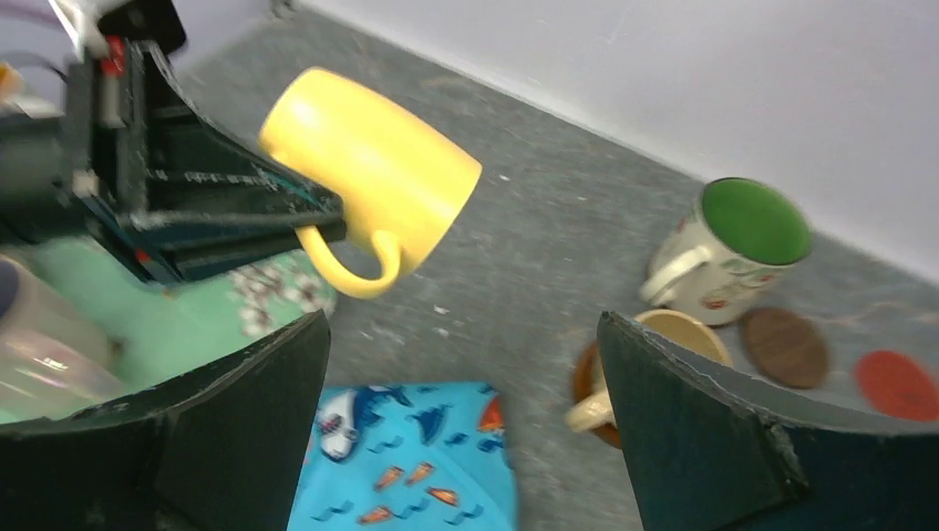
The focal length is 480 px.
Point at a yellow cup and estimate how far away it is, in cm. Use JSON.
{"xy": [340, 135], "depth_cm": 22.2}
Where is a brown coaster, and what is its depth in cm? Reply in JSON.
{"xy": [787, 349], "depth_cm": 48.3}
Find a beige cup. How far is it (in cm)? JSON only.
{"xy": [673, 323], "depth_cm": 38.7}
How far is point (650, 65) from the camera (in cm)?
58.4
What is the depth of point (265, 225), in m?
0.206
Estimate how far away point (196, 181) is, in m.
0.203
